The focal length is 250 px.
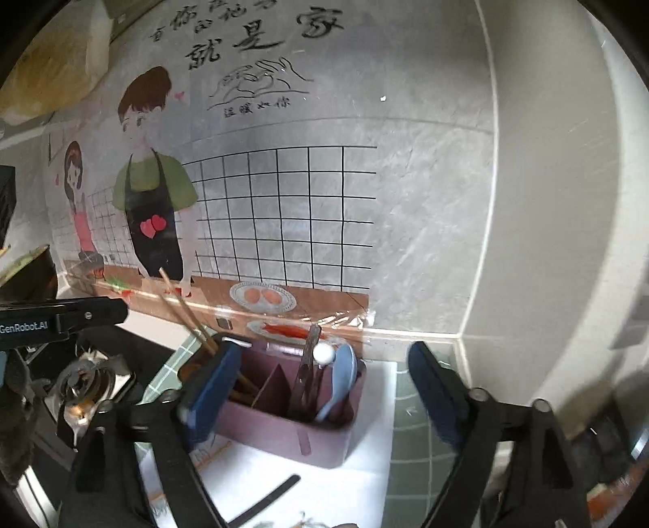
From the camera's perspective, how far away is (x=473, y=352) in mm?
272

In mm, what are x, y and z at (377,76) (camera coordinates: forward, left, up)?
(207, -60, 221)

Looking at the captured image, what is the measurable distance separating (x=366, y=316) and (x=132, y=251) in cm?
49.1

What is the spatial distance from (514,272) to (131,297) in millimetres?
716

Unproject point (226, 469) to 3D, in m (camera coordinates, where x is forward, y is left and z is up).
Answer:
(0.212, 0.114, -0.228)

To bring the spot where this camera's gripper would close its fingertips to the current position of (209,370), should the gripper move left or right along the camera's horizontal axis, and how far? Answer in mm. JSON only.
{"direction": "left", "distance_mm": 45}

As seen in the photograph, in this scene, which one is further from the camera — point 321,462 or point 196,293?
point 196,293

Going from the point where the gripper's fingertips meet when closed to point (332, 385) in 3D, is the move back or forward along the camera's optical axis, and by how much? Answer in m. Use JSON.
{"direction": "forward", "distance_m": 0.117}

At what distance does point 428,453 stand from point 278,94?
458mm

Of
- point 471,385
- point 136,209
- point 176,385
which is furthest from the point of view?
point 136,209

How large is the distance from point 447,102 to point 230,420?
1.368ft

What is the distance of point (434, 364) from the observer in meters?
0.087

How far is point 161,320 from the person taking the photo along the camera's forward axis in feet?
1.528

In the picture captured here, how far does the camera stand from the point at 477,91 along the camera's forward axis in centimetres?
18.4

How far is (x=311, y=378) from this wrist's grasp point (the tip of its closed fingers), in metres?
0.140

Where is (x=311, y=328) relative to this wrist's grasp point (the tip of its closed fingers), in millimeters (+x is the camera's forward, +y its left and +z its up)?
(125, 14, -18)

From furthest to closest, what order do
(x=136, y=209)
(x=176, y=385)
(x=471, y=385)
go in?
(x=136, y=209) > (x=176, y=385) > (x=471, y=385)

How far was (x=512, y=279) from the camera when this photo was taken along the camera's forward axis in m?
0.194

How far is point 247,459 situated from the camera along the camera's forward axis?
22.8 cm

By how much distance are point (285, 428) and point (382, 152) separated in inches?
11.64

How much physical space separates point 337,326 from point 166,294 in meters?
0.360

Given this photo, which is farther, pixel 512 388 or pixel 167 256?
pixel 167 256

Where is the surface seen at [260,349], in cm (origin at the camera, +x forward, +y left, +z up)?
(26.6, 7.1, -8.3)

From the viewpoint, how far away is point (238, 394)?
252 millimetres

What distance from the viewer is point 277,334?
0.395 metres

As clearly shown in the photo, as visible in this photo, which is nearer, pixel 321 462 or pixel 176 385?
pixel 321 462

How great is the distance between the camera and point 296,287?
14.19 inches
